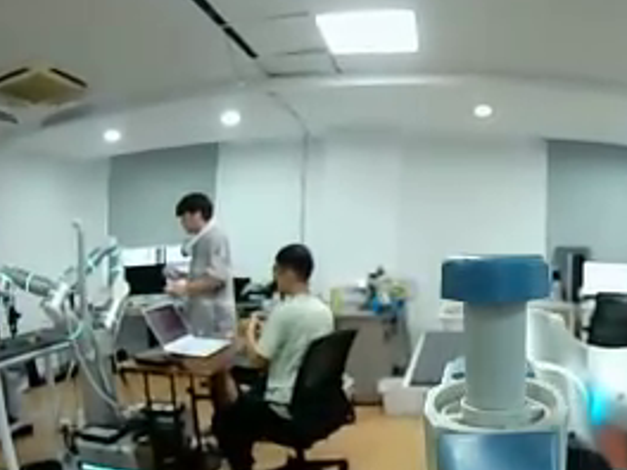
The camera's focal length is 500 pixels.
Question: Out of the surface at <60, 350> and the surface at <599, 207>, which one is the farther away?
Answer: surface at <599, 207>

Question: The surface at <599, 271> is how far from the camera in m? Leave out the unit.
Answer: 4.54

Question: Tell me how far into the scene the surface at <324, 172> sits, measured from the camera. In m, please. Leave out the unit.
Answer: 5.40

